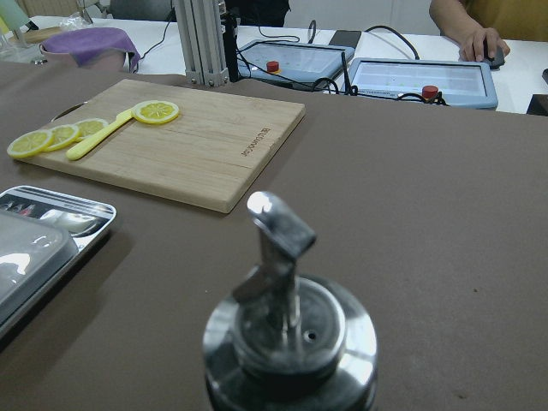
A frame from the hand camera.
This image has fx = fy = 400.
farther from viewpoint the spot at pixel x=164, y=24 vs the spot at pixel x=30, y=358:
the spot at pixel x=164, y=24
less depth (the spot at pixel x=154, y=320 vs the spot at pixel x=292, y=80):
the spot at pixel x=154, y=320
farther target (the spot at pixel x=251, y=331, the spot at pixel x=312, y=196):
the spot at pixel x=312, y=196
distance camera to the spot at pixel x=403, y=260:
0.353 meters
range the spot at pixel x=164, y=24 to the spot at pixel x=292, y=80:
0.758 meters
